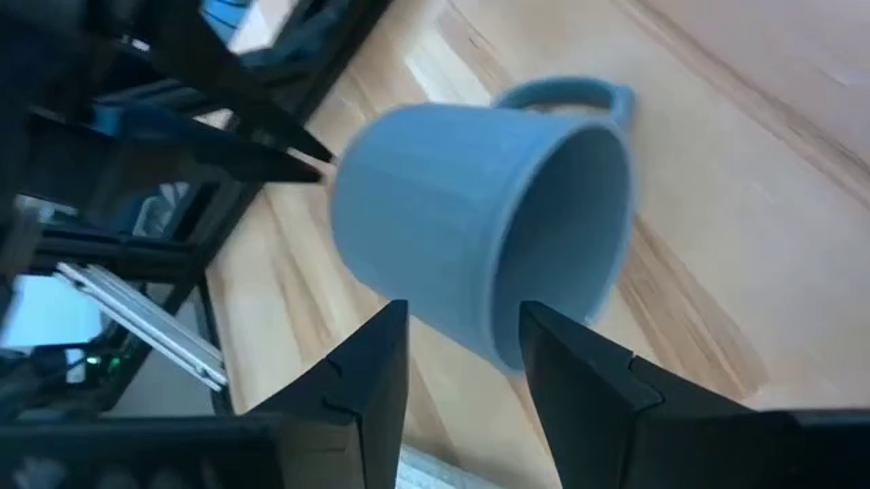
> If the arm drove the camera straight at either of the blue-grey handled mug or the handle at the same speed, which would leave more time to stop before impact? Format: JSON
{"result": "the handle"}
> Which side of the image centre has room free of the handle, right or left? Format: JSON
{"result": "left"}
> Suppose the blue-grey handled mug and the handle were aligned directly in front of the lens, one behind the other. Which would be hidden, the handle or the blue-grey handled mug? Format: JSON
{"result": "the handle"}
